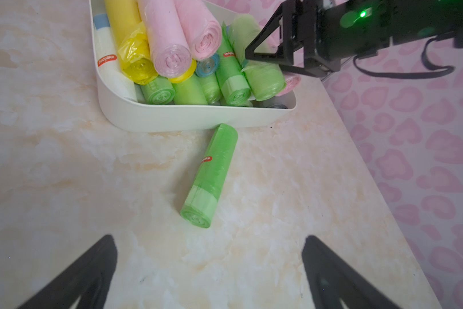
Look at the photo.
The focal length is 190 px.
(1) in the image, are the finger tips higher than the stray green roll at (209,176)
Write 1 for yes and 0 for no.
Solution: 0.
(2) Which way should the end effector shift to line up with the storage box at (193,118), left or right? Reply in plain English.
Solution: With respect to the fingers, the storage box at (193,118) is located on the left.
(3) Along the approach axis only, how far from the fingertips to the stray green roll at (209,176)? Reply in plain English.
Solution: The fingertips would come level with the stray green roll at (209,176) after a forward move of 5.6 inches.
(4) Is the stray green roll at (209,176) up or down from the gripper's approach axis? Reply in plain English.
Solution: In the gripper's own frame, pointing straight at the stray green roll at (209,176) requires the gripper to move down.
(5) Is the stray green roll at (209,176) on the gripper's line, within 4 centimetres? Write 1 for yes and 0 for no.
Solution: 0
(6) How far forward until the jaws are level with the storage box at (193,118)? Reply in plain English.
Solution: The fingertips would come level with the storage box at (193,118) after a forward move of 7.6 inches.
